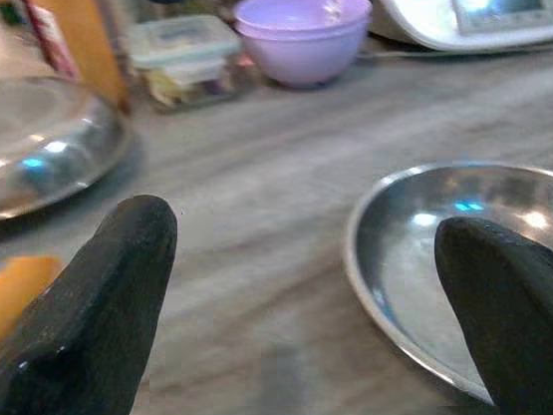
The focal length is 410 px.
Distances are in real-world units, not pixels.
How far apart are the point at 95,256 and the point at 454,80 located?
40.7 cm

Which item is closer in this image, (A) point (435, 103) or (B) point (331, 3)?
(A) point (435, 103)

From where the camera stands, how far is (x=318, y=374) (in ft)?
0.565

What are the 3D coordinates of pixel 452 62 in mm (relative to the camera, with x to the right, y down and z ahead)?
(190, -156, 429)

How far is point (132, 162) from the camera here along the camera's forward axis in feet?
1.050

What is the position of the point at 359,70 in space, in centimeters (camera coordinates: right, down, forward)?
(8.9, -14.7, 43.1)

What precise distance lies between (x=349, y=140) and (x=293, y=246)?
127 mm

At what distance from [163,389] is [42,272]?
86 millimetres

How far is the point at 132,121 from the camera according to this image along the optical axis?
375mm

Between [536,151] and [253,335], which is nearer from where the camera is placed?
[253,335]

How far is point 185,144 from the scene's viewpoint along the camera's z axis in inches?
13.23

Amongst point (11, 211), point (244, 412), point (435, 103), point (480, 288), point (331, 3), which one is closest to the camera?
point (480, 288)

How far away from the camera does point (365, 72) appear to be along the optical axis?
16.74 inches

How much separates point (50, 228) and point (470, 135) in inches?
12.26

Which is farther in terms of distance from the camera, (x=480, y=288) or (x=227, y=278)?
(x=227, y=278)

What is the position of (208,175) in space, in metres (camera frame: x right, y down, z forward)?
(-0.050, -0.024, 0.297)

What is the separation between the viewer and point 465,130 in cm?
32.1

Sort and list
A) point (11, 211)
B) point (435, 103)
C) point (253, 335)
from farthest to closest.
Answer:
point (435, 103), point (11, 211), point (253, 335)

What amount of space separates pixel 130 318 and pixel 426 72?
1.375 feet

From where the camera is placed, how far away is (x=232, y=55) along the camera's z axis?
1.247 feet

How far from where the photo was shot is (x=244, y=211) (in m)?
0.260

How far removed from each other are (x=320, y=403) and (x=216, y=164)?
0.193m

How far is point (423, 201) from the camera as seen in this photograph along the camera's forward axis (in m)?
0.238
